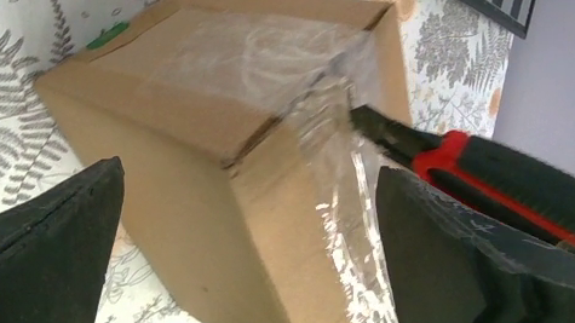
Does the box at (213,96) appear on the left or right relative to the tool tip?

left

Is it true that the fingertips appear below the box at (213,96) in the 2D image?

yes

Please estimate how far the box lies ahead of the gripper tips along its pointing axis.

approximately 2.8 centimeters

